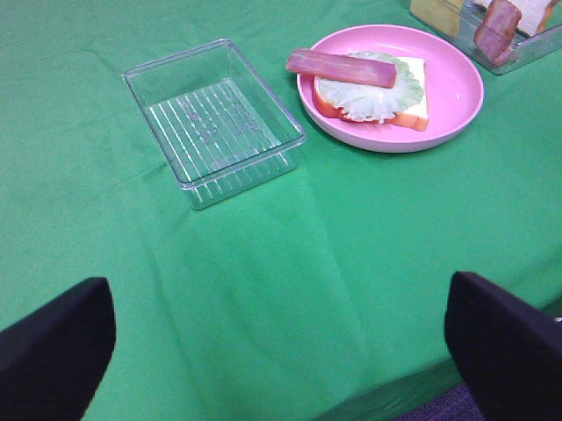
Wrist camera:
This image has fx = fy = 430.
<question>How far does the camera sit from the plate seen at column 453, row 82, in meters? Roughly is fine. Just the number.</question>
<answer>0.52</answer>
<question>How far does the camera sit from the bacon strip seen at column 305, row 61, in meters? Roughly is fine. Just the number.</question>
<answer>0.51</answer>
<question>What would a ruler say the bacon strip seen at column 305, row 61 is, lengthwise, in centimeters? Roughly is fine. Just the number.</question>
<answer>12</answer>
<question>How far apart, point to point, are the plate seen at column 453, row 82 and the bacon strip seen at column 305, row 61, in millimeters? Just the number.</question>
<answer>181</answer>
